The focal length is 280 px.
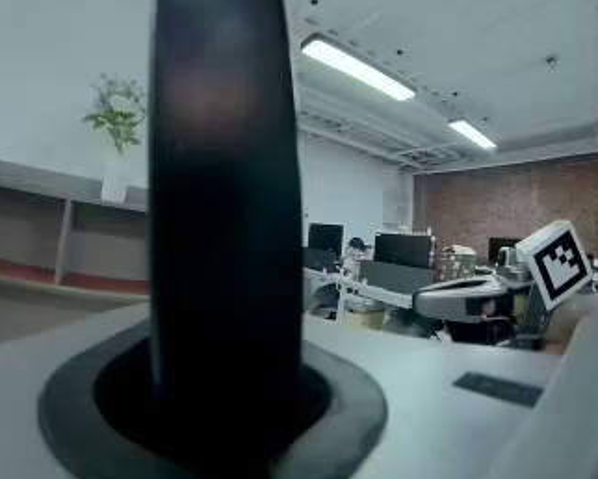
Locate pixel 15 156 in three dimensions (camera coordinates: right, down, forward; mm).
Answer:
(-721, -174, 462)

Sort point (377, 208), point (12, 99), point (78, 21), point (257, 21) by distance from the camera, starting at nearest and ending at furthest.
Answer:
point (257, 21), point (12, 99), point (78, 21), point (377, 208)

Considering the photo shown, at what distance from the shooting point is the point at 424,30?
1.984 metres

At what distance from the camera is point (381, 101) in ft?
10.710

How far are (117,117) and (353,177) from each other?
4480 millimetres

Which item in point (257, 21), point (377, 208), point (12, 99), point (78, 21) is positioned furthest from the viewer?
point (377, 208)

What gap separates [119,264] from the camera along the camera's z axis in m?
0.685

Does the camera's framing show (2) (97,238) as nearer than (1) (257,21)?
No

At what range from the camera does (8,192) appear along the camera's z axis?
46.5 cm

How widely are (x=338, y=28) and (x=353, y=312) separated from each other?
2.662m

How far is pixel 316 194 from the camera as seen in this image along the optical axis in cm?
427.5

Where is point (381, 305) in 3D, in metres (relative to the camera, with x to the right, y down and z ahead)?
(0.801, 0.642, 2.897)

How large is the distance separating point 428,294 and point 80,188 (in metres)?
0.767

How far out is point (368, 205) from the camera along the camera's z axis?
16.296 ft

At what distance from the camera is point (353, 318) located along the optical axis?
9.663 feet

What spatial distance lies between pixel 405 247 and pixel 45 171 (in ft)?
9.046

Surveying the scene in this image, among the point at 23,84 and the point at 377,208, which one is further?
the point at 377,208

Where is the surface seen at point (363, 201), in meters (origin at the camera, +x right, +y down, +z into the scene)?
(1.082, -0.608, 4.879)

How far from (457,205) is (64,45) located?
5726 millimetres

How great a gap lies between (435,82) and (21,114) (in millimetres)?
3518

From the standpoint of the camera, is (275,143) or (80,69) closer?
(275,143)

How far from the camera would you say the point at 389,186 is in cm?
527.5

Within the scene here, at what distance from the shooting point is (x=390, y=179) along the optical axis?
17.389ft
